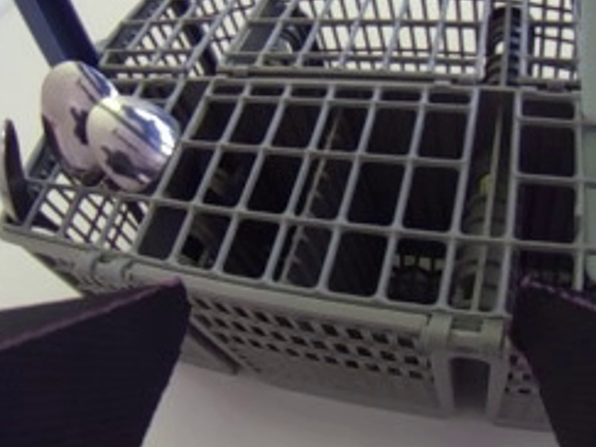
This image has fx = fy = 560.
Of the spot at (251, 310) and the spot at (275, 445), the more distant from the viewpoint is the spot at (275, 445).
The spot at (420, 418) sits 220 mm from the camera.
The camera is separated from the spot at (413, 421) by 220 mm.
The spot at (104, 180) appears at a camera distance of 172 mm.
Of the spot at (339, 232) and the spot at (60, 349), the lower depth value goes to the spot at (60, 349).
